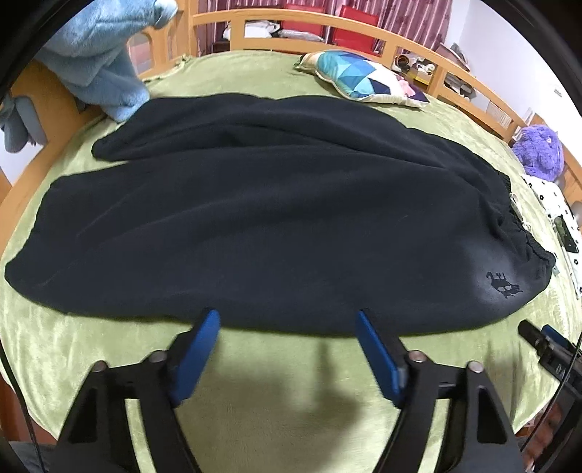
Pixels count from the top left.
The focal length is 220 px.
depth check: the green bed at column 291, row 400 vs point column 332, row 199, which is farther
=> point column 332, row 199
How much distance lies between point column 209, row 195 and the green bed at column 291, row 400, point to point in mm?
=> 198
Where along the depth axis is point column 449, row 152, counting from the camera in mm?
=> 317
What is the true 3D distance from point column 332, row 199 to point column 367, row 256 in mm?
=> 68
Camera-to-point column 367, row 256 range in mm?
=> 198
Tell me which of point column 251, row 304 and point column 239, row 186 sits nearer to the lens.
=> point column 251, row 304
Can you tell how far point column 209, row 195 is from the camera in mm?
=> 211
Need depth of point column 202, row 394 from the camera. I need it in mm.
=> 130
